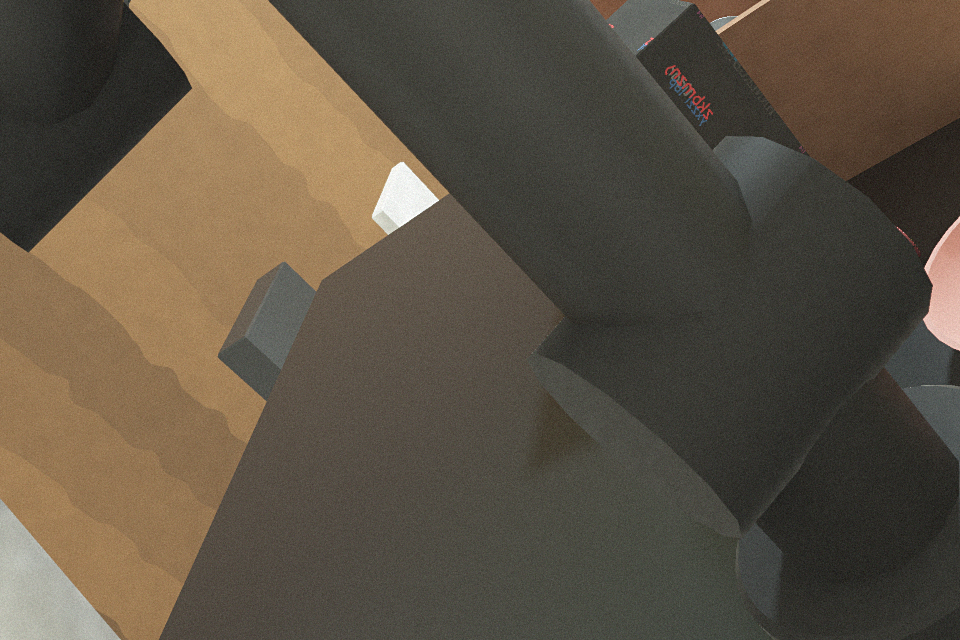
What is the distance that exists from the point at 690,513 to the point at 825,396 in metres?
0.075

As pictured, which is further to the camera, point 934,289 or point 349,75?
point 934,289

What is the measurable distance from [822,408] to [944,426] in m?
0.099

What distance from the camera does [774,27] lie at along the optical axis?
651mm

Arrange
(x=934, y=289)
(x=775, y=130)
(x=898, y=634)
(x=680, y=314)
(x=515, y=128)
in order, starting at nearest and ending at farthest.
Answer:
1. (x=515, y=128)
2. (x=680, y=314)
3. (x=898, y=634)
4. (x=934, y=289)
5. (x=775, y=130)

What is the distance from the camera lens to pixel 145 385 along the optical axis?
9.989 ft

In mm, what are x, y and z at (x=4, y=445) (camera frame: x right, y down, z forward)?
(-1179, 311, 2953)

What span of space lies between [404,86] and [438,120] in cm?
1.4

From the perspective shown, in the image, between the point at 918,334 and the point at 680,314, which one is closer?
the point at 680,314

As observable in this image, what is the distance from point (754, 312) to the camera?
1.218ft

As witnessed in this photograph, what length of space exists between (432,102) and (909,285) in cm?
16.8

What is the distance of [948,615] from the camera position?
400 millimetres

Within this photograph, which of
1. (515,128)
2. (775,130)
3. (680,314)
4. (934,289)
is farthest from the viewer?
(775,130)

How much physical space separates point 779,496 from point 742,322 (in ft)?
0.249

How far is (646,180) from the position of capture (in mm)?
358

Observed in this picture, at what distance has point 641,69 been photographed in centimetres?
37.1

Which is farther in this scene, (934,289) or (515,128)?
(934,289)

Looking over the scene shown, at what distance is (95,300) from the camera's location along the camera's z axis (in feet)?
9.719

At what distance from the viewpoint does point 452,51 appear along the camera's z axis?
0.335 metres

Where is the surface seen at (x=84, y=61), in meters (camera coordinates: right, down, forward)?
(-0.154, -0.100, 0.463)

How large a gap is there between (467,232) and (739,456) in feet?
2.393

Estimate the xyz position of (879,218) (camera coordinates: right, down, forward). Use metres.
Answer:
(0.127, -0.032, 0.380)

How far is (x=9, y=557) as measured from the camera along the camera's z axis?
1.389 feet
